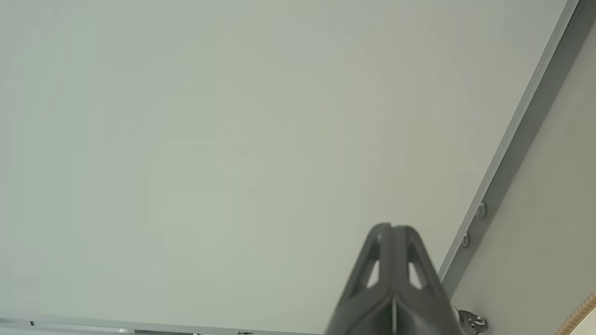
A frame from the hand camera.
(1) In terms of depth, which comes first from the camera: point <547, 32> or point <58, 258>?
a: point <58, 258>
b: point <547, 32>
Solution: b: point <547, 32>
(2) What's the camera depth reading for point <250, 139>?
a: 4.213 m
b: 0.740 m
c: 2.360 m
d: 1.322 m
Solution: b: 0.740 m
(3) is point <80, 236> nearer to camera compared to point <500, 72>
a: Yes
b: No
Solution: b: No
(4) How far are point <250, 139> and point <58, 258> from each other?
a: 1.263 m
b: 0.453 m
c: 0.756 m
d: 0.271 m
Solution: b: 0.453 m
(5) Guess how far point <38, 211> is from the lens.
a: 0.802 m
b: 0.451 m
Solution: a: 0.802 m
